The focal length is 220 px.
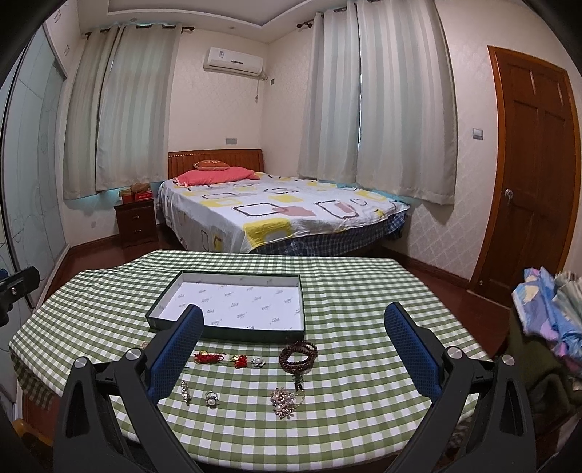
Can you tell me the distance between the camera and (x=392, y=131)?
5.039 feet

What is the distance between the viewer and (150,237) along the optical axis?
2059 millimetres

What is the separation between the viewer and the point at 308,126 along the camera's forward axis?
219.3cm

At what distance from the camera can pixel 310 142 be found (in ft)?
7.38

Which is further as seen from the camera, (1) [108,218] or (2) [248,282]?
(1) [108,218]

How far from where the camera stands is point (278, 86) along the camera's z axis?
2531 mm

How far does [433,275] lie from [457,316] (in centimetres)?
54.5

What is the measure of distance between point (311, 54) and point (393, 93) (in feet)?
3.78

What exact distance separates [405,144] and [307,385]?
1.77 m

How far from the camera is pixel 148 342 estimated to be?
34.1 cm

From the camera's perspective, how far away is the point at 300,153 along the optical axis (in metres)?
2.40

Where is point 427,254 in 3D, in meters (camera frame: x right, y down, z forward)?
(1.128, 0.091, 1.659)

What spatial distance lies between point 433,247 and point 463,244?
0.27 metres

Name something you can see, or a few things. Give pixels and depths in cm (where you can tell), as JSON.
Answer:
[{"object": "tray", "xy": [233, 333], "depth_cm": 37.9}, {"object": "bead bracelet", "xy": [298, 356]}]

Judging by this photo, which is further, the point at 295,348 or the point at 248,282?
the point at 248,282

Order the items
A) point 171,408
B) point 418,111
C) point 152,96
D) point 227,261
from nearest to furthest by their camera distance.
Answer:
1. point 171,408
2. point 227,261
3. point 418,111
4. point 152,96

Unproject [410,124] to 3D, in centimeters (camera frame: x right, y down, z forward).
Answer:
(92.0, -94.7, 141.8)

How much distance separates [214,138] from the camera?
101.86 inches
